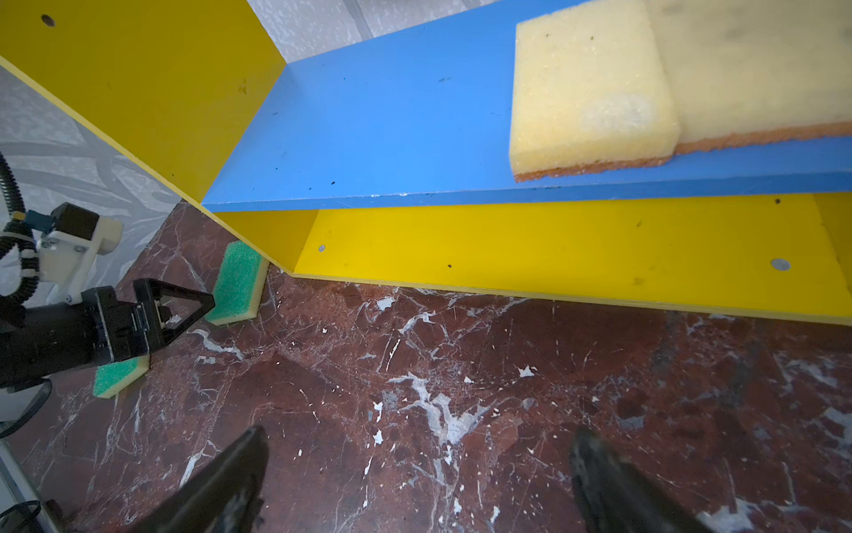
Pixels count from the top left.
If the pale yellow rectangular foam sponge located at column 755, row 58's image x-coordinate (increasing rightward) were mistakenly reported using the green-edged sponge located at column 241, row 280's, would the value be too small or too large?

too small

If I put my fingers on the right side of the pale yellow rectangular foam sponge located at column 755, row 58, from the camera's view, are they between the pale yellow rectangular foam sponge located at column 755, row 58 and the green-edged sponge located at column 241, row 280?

no

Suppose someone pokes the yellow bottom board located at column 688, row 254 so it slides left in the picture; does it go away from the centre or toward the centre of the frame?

toward the centre

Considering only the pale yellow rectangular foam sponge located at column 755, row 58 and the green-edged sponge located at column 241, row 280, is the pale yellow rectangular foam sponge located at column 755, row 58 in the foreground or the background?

the foreground

